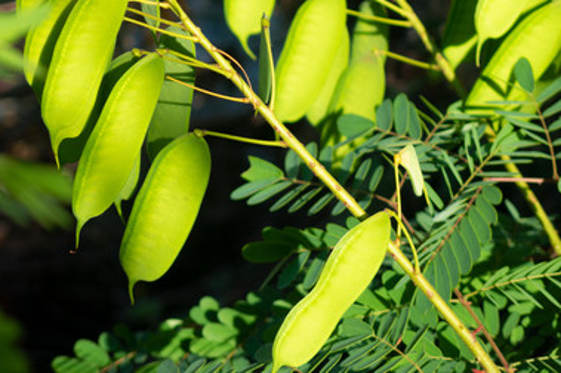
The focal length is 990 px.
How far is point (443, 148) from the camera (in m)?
0.358
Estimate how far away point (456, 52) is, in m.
0.368
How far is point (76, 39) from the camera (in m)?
0.294
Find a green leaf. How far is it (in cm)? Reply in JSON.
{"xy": [261, 170], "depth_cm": 35.9}
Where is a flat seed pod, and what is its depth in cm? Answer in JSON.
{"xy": [116, 139], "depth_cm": 29.9}
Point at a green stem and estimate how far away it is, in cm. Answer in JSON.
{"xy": [421, 27], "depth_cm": 36.6}
